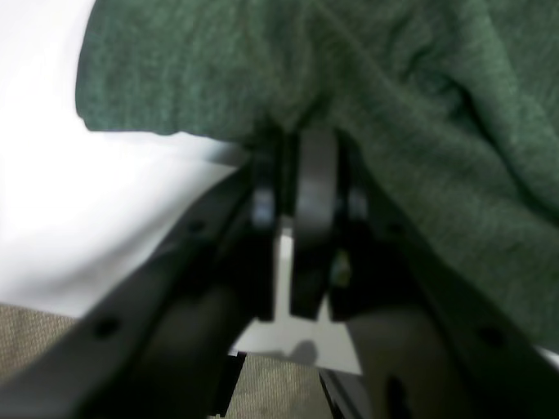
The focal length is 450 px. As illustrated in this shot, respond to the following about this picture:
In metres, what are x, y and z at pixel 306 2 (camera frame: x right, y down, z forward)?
(0.008, -0.062, 0.129)

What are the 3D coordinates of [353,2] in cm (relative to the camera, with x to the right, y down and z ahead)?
(2.3, -6.5, 13.4)

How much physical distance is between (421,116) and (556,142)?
0.052m

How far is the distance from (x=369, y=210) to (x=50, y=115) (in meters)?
0.096

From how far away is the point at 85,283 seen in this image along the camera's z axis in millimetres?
143

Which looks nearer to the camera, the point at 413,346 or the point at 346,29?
the point at 413,346

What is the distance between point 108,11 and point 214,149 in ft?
0.157

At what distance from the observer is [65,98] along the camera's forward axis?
0.425ft

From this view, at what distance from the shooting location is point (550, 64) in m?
0.152

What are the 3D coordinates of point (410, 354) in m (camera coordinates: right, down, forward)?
(0.022, 0.024, 0.074)

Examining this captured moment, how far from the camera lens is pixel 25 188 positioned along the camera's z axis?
0.437 ft

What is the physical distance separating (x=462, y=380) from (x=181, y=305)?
4.3 cm

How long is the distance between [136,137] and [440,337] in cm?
10.5

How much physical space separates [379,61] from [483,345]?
4.06 inches

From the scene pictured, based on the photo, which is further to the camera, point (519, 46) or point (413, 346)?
point (519, 46)

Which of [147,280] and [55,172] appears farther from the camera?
[55,172]

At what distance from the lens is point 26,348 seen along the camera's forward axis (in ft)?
2.812

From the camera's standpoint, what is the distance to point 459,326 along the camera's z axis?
65 mm

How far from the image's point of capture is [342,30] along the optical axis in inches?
5.15

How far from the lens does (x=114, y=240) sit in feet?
0.464

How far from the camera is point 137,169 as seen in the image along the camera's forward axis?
0.450 feet
